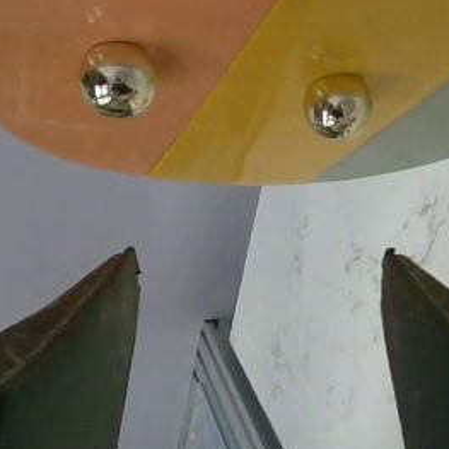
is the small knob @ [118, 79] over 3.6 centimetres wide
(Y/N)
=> N
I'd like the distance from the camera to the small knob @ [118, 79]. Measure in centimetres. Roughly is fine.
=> 19
